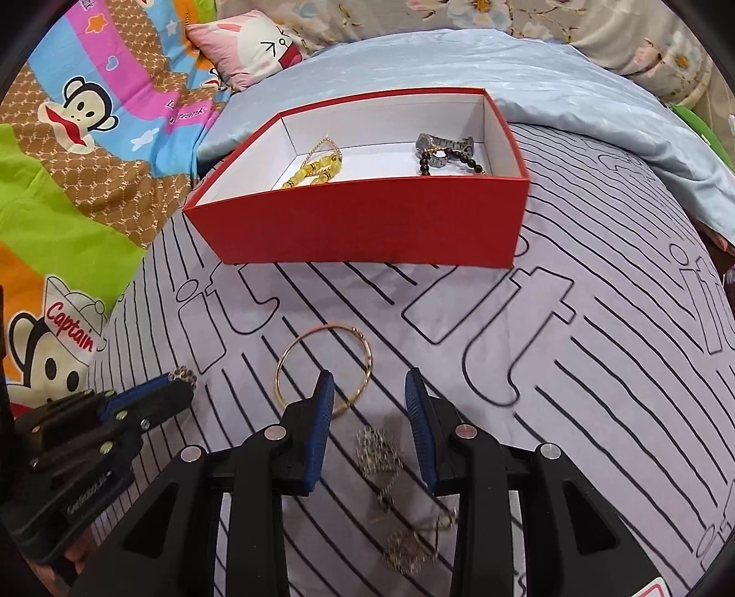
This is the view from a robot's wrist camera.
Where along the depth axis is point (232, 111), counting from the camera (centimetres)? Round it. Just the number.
45
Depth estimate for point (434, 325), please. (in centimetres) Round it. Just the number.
16
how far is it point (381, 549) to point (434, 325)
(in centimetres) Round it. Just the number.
12
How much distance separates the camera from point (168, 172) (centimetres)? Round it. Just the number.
36
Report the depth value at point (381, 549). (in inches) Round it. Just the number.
4
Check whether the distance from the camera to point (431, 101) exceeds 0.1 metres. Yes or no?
yes
